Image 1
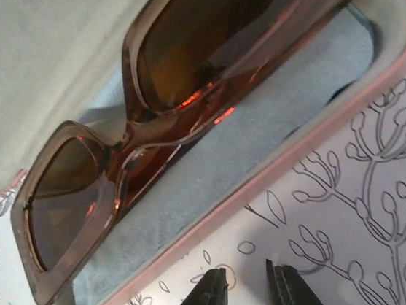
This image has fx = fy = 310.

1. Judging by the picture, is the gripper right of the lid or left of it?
right
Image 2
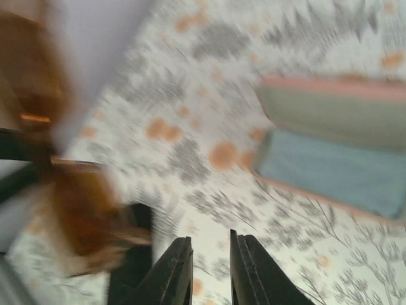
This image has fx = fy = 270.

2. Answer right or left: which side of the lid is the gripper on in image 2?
left
